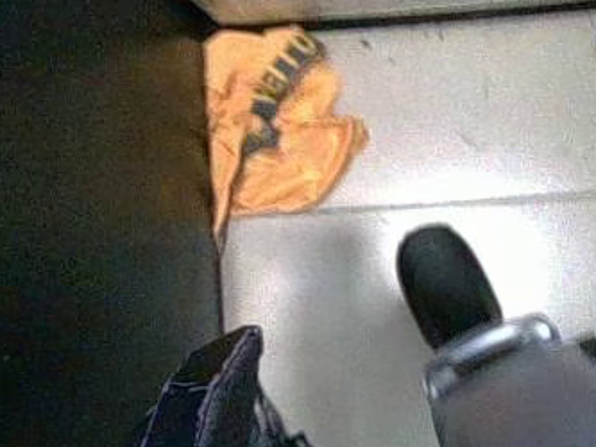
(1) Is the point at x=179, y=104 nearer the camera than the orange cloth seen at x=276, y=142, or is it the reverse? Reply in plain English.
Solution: Comparing how far the point at x=179, y=104 and the orange cloth seen at x=276, y=142 are from the camera, the nearer is the point at x=179, y=104.
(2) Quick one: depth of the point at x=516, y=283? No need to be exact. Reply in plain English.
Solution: The estimated depth of the point at x=516, y=283 from the camera is 618 mm.
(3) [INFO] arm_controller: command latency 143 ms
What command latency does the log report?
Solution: 143 ms
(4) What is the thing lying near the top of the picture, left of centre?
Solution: A crumpled orange cloth
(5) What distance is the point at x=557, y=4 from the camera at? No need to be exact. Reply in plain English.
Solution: The z-distance from the camera to the point at x=557, y=4 is 620 mm.
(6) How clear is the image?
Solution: Blurry and grainy
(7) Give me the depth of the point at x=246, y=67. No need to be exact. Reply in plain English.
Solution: The point at x=246, y=67 lies at roughly 619 mm from the camera.
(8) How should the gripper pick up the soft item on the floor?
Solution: Pinch a raised fold of the fabric and lift it gently.
